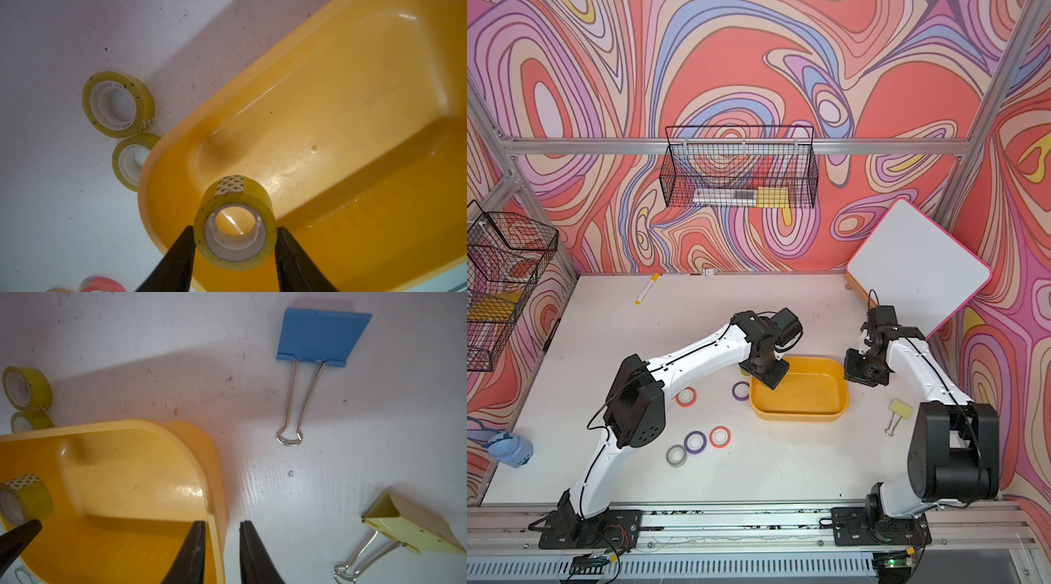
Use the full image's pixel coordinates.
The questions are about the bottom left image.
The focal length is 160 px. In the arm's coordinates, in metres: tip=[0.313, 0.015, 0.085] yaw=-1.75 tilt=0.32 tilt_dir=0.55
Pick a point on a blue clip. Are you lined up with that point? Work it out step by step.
Blue clip: pixel (321, 335)
Spot straight below the gripper: (244, 473)
Gap right in the image: about 0.052 m
Gap up in the image: about 0.111 m
Image right, in the arm's axes = (cos(yaw), sin(yaw)) = (cos(-1.75), sin(-1.75)) = (-0.178, -0.984)
Image up, in the arm's axes = (-sin(yaw), cos(yaw)) = (0.984, -0.178)
Move = gap right * image right + gap up * image up = 0.052 * (-0.178, -0.984) + 0.111 * (0.984, -0.178) = (0.100, -0.071) m
New position = tip + move = (0.313, 0.015) + (0.100, -0.071) = (0.413, -0.056) m
Length of the move = sqrt(0.100^2 + (-0.071)^2) = 0.123 m
Lined up (within 0.02 m)? 0.123 >= 0.02, so no
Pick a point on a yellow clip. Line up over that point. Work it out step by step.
Yellow clip: pixel (409, 531)
Spot straight below the gripper: (244, 473)
Gap right in the image: about 0.134 m
Gap up in the image: about -0.025 m
Image right, in the arm's axes = (cos(yaw), sin(yaw)) = (cos(-1.75), sin(-1.75)) = (-0.178, -0.984)
Image up, in the arm's axes = (-sin(yaw), cos(yaw)) = (0.984, -0.178)
Move = gap right * image right + gap up * image up = 0.134 * (-0.178, -0.984) + (-0.025) * (0.984, -0.178) = (-0.048, -0.127) m
New position = tip + move = (0.313, 0.015) + (-0.048, -0.127) = (0.265, -0.112) m
Length of the move = sqrt((-0.048)^2 + (-0.127)^2) = 0.136 m
Lined up before moving (within 0.02 m)? 0.136 >= 0.02, so no
